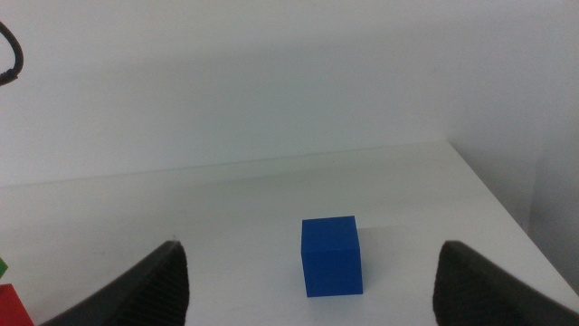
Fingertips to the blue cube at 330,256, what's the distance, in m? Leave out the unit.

0.229

